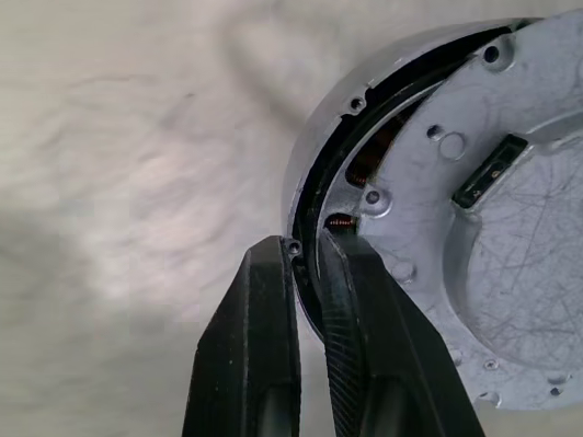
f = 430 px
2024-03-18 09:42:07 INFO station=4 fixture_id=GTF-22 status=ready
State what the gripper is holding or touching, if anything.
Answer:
The rim of a round metal housing
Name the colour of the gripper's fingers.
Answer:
Black
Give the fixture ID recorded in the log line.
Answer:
GTF-22
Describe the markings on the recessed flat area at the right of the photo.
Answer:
It is covered in fine, criss-crossing scratches.
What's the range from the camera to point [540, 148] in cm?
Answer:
about 8.3 cm
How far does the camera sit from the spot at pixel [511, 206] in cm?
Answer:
about 8.8 cm
